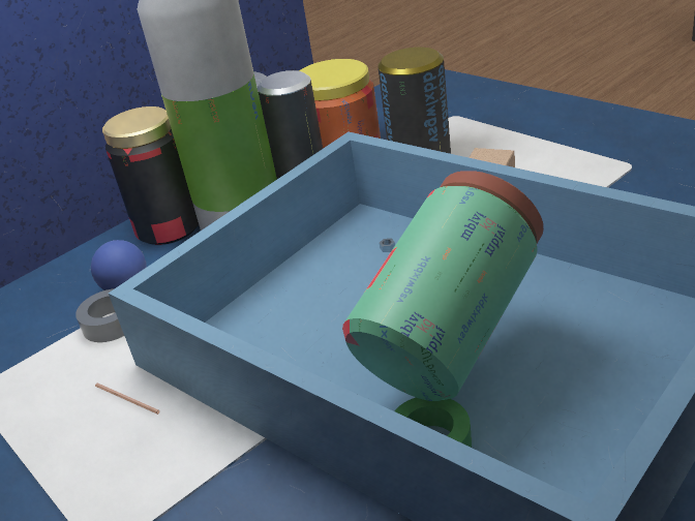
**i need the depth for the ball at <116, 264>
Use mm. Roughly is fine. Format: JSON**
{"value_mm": 716}

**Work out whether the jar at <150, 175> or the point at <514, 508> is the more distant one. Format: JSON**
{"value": "jar at <150, 175>"}

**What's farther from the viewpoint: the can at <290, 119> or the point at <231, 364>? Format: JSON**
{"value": "can at <290, 119>"}

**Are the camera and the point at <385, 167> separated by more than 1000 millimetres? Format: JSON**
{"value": false}

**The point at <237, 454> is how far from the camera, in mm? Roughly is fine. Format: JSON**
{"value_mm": 561}

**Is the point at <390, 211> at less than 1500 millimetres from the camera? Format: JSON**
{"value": true}

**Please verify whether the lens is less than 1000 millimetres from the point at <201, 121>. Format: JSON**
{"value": true}

